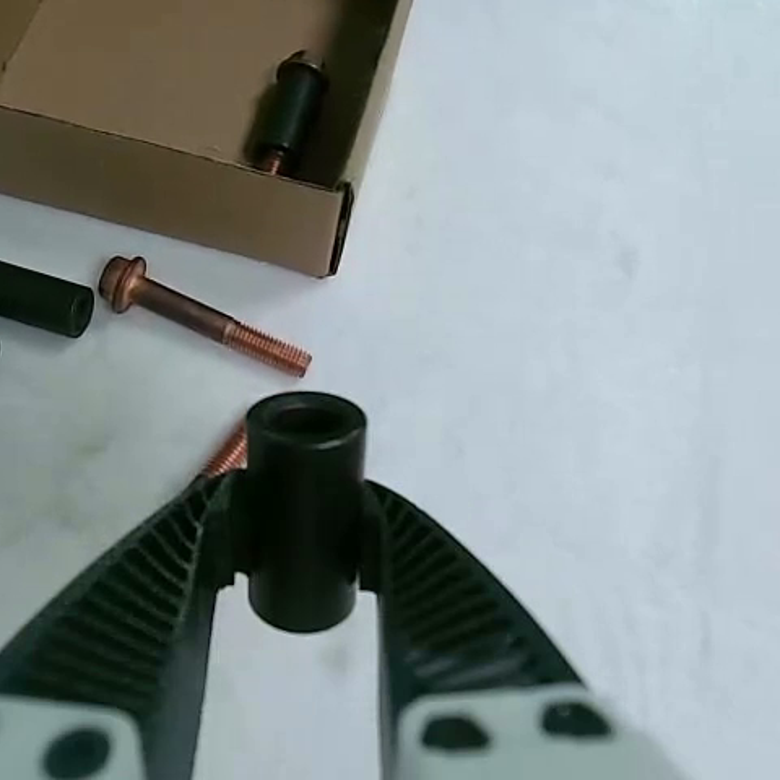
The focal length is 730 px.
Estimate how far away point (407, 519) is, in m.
0.12
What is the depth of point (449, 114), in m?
0.30
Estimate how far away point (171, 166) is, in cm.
22.9
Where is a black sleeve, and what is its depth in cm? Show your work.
Pixel: (311, 571)
Edges: (301, 633), (309, 392)
Size in the image = √((309 - 301)² + (633 - 392)²) = 241 px
Actual size ≈ 4.4 cm
Depth = focal length · actual size / size in the image = 730 · 4.4 / 241 = 13.3 cm
